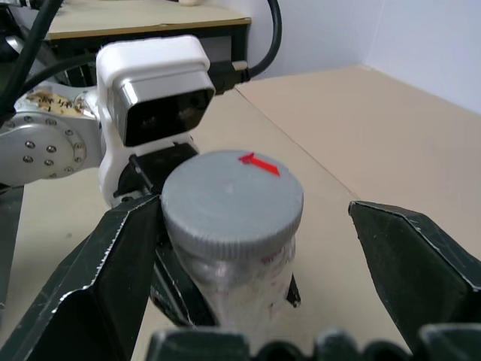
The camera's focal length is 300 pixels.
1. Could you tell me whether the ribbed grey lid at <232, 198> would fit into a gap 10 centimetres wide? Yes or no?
yes
